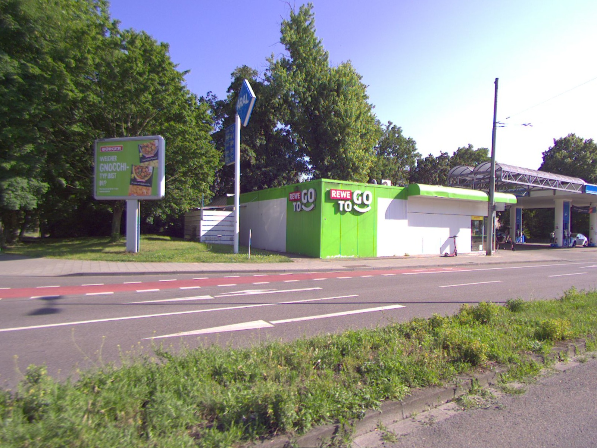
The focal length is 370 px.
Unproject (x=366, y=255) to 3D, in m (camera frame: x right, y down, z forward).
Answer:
(3.47, 1.57, 18.60)

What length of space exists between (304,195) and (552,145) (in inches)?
2334

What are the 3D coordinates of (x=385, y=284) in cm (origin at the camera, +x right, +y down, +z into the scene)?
(238, 159, 998)

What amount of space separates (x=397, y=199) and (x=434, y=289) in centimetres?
1199

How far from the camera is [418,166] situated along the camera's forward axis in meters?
57.1

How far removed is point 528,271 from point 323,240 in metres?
8.70

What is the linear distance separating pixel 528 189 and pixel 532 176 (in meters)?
4.10

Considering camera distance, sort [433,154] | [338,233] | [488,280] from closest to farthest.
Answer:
[488,280], [338,233], [433,154]

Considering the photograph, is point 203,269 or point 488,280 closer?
point 488,280

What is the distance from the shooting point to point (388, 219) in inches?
797

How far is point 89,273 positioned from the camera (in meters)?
12.8

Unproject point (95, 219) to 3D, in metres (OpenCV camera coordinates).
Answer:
(-20.13, -0.41, 37.16)

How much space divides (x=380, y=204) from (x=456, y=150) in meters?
48.9

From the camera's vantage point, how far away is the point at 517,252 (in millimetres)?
23561

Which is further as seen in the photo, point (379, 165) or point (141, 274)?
point (379, 165)

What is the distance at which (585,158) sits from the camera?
2115 inches

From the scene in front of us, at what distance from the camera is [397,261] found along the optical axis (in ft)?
56.0

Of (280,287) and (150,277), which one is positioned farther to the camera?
(150,277)

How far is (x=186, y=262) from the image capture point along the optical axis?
1482 centimetres

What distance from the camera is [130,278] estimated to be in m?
11.4

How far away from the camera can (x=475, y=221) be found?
2454 cm

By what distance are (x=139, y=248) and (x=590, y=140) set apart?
65.4 meters

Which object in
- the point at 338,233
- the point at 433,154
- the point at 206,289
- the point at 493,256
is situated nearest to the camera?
the point at 206,289
